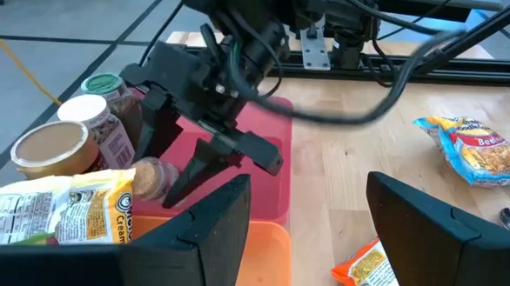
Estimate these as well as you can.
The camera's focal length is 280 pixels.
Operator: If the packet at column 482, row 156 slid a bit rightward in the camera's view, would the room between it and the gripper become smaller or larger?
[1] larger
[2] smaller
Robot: [1] larger
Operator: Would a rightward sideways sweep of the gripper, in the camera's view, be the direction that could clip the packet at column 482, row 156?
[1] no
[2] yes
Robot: [2] yes
